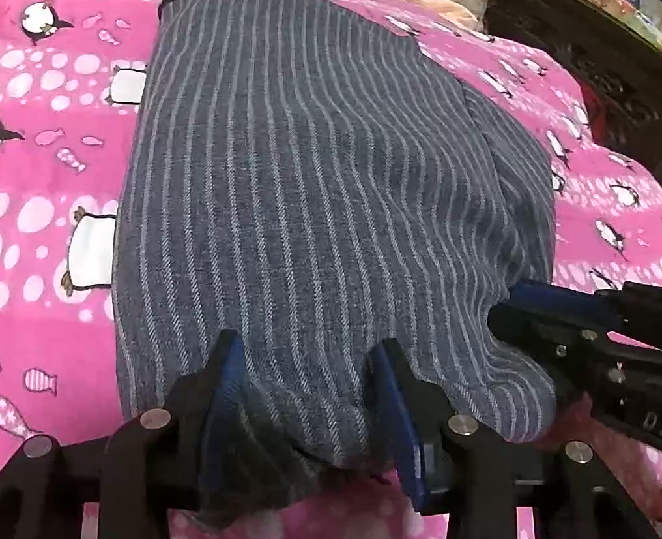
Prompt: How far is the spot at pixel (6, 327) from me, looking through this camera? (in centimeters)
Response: Depth: 12 cm.

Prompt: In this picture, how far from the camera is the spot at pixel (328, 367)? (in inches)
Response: 5 in or so.

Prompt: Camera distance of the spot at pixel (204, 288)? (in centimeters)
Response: I'd say 12 cm.

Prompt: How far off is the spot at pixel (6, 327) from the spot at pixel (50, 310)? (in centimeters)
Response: About 2 cm.

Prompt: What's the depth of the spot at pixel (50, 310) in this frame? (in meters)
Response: Somewhere near 0.13 m.

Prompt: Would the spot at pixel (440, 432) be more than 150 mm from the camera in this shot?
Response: no

